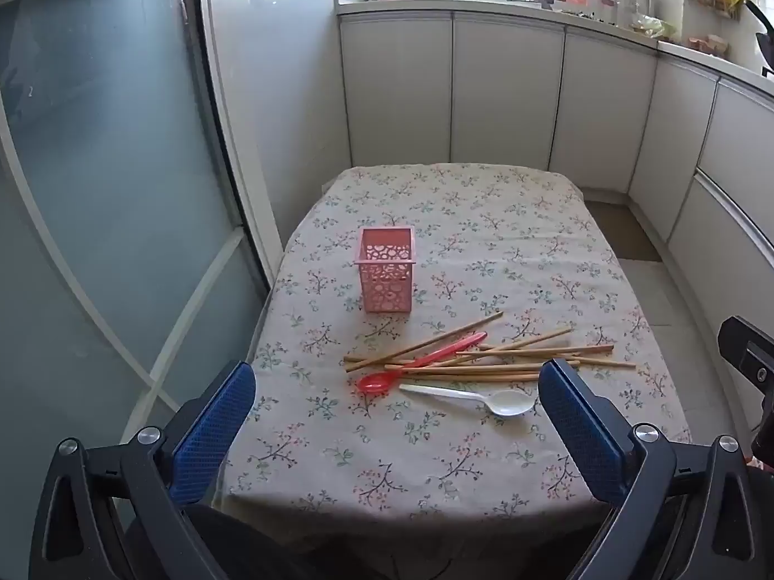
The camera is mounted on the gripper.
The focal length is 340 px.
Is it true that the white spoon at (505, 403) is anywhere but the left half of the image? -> yes
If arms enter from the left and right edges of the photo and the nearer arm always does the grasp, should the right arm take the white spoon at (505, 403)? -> yes
